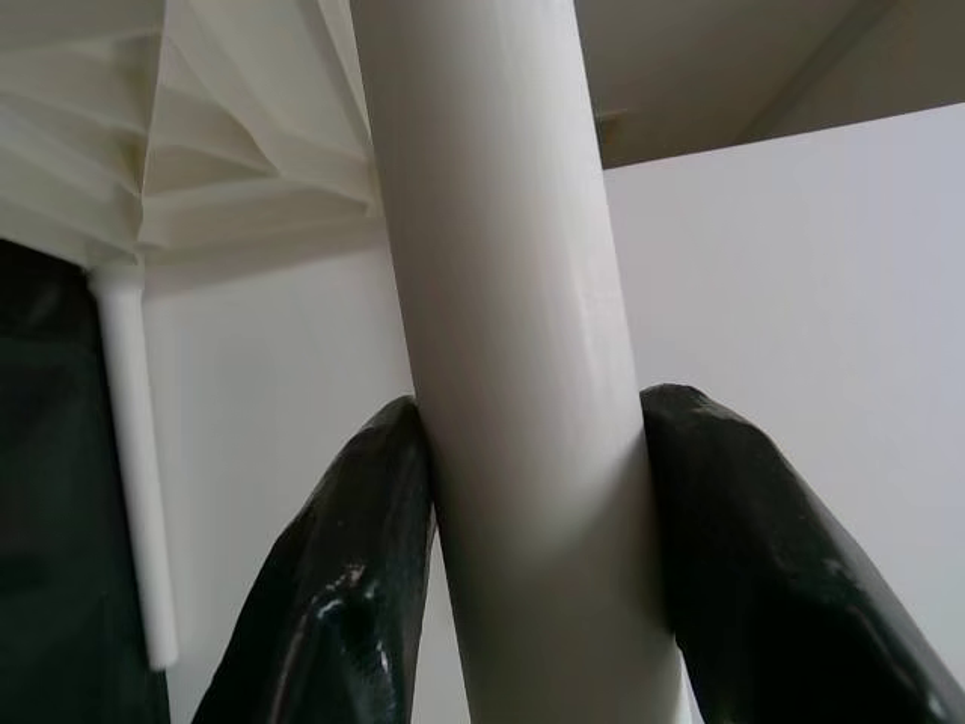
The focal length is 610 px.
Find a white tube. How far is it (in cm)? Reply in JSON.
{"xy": [504, 257], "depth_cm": 7.7}
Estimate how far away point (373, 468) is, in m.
0.074
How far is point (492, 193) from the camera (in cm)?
7.7
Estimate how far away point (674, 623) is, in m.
0.077
